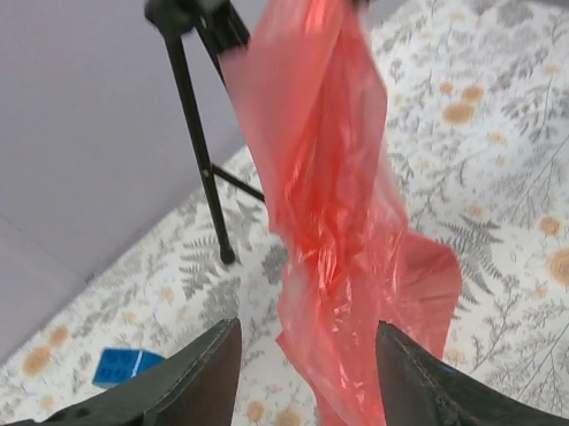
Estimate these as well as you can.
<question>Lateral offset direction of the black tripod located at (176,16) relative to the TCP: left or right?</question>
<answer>left</answer>
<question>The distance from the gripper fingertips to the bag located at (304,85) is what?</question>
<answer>8.0 cm</answer>
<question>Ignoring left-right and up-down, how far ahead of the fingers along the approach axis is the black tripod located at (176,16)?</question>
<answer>24.0 cm</answer>
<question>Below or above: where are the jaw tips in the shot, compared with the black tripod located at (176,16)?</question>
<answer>below</answer>
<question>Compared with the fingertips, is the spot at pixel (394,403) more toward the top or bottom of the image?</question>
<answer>bottom</answer>
